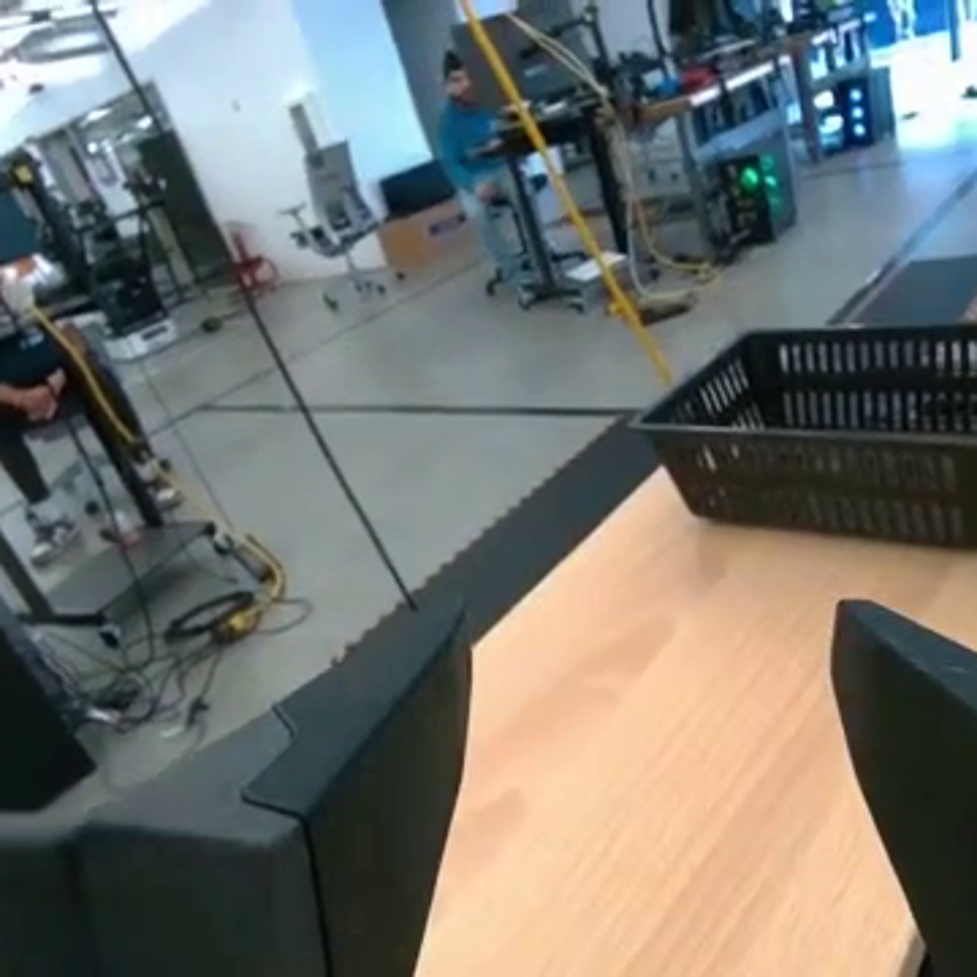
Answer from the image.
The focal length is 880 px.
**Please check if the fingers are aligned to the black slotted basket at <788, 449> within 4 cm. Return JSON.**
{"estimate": false}

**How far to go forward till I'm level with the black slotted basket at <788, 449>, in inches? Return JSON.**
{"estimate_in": 9.1}

